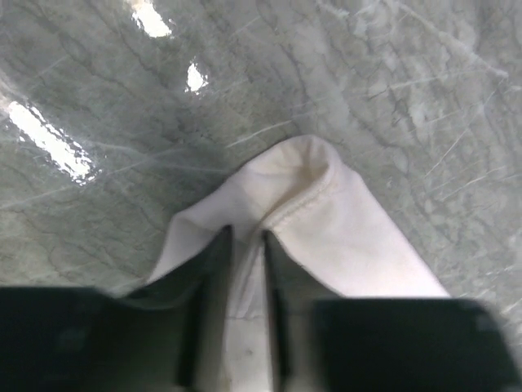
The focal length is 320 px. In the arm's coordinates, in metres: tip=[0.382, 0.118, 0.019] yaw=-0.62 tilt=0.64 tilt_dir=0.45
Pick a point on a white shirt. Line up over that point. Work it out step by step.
White shirt: pixel (342, 237)
Spot straight below the gripper: (242, 229)
Gap right in the image ≈ 0.058 m
Gap up in the image ≈ -0.013 m
Image right, in the arm's axes = (cos(yaw), sin(yaw)) = (cos(-0.62), sin(-0.62)) = (0.814, -0.581)
Image up, in the arm's axes = (-sin(yaw), cos(yaw)) = (0.581, 0.814)
Move = gap right × image right + gap up × image up = 0.058 × (0.814, -0.581) + (-0.013) × (0.581, 0.814) = (0.040, -0.044) m
Target = tip + move = (0.382, 0.118) + (0.040, -0.044) = (0.422, 0.074) m
Distance to move = √(0.040² + (-0.044)²) = 0.059 m
Lined up before the move (within 0.02 m)? 0.059 ≥ 0.02, so no
